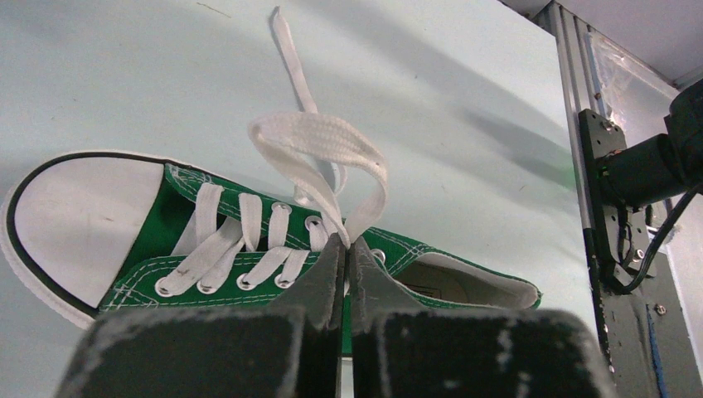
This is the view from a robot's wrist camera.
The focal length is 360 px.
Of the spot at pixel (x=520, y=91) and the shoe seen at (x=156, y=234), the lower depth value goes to the shoe seen at (x=156, y=234).
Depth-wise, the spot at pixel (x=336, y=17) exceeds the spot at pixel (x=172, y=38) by 78 millimetres.
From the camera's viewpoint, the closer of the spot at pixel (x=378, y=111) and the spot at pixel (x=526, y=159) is the spot at pixel (x=378, y=111).
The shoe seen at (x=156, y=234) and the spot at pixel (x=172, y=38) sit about 162 millimetres from each other.
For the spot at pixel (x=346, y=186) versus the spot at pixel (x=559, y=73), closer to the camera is the spot at pixel (x=346, y=186).
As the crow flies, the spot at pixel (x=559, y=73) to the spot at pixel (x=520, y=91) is 104 millimetres.
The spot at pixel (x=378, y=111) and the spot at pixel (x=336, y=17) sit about 102 millimetres from each other.
